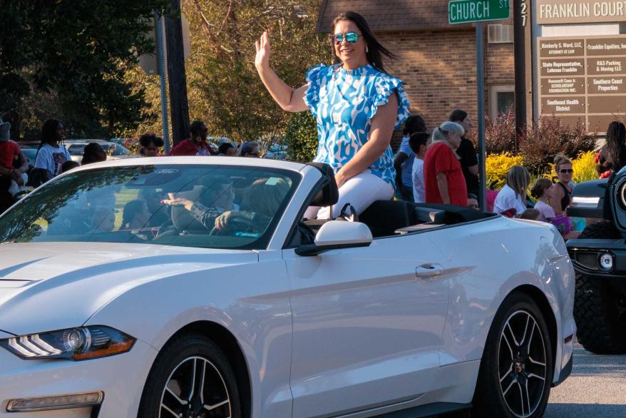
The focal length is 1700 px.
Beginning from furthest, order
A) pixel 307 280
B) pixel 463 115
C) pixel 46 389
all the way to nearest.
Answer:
pixel 463 115 > pixel 307 280 > pixel 46 389

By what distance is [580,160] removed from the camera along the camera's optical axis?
95.1 feet

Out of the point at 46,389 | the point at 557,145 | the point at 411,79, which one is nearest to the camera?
the point at 46,389

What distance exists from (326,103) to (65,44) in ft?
25.5

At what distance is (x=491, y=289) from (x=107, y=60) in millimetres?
10160

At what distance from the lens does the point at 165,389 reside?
6670 mm

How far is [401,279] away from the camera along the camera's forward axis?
26.4 feet

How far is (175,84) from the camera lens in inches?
869

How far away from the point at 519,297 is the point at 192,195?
2046 mm

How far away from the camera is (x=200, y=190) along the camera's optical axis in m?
7.83

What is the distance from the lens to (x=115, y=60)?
22.6m

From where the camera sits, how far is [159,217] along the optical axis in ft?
25.2

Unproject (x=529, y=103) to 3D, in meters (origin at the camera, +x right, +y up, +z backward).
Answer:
(4.70, 2.30, -36.75)

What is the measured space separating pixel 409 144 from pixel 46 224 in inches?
347

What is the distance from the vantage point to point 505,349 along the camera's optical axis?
8.77m

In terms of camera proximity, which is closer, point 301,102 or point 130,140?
point 301,102

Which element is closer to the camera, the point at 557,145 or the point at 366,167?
the point at 366,167

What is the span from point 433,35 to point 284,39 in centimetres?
1124

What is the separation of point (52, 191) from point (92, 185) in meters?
0.23

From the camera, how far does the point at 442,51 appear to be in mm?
47386

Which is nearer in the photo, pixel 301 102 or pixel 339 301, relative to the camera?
pixel 339 301

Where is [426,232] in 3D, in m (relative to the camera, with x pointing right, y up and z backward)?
(0.56, -0.12, -8.41)

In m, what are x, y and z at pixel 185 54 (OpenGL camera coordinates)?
(-1.55, 1.87, -20.54)
